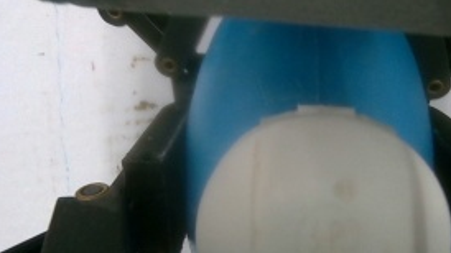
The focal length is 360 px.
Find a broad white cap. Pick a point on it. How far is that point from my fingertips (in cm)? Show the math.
Where the fingertips would meet: pixel (294, 132), depth: about 11.2 cm
Broad white cap: pixel (326, 234), depth: about 5.8 cm
Ahead = object depth - fingertip depth = 5.8 - 11.2 = -5.4 cm
Right of the fingertips: about 0.0 cm
Down from the fingertips: about 1.3 cm
Straight-line distance = sqrt(ahead^2 + right^2 + down^2) = sqrt((-5.4)^2 + 0.0^2 + 1.3^2) = 5.6 cm
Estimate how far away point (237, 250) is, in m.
0.06
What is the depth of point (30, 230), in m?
0.26
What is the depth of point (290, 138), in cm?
6.5
